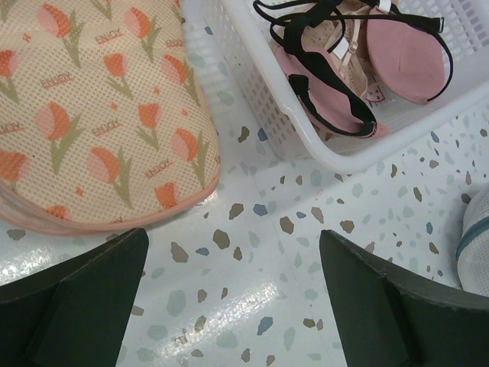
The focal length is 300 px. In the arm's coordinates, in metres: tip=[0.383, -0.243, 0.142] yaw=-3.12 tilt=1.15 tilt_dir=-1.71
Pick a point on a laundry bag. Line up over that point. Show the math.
Laundry bag: at (109, 148)
Going straight down, the gripper lands at: (188, 250)
Gap right in the image ≈ -0.071 m
Gap up in the image ≈ 0.073 m
Image right, in the arm's axes = (cos(yaw), sin(yaw)) = (cos(-3.12), sin(-3.12)) = (-1.000, -0.022)
Image up, in the arm's axes = (-sin(yaw), cos(yaw)) = (0.022, -1.000)
Move = gap right * image right + gap up * image up = -0.071 * (-1.000, -0.022) + 0.073 * (0.022, -1.000) = (0.073, -0.071) m
New position = tip + move = (0.383, -0.243) + (0.073, -0.071) = (0.456, -0.314) m
Distance to move = sqrt(0.073^2 + (-0.071)^2) = 0.102 m
Lined up to begin with (within 0.02 m)? 0.102 >= 0.02, so no
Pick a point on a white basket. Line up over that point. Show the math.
White basket: at (461, 15)
Going straight down, the gripper lands at: (188, 250)
Gap right in the image ≈ 0.311 m
Gap up in the image ≈ 0.294 m
Image right, in the arm's axes = (cos(yaw), sin(yaw)) = (cos(-3.12), sin(-3.12)) = (-1.000, -0.022)
Image up, in the arm's axes = (-sin(yaw), cos(yaw)) = (0.022, -1.000)
Move = gap right * image right + gap up * image up = 0.311 * (-1.000, -0.022) + 0.294 * (0.022, -1.000) = (-0.305, -0.301) m
New position = tip + move = (0.383, -0.243) + (-0.305, -0.301) = (0.078, -0.544) m
Distance to move = sqrt((-0.305)^2 + (-0.301)^2) = 0.429 m
Lined up to begin with (within 0.02 m)? 0.429 >= 0.02, so no
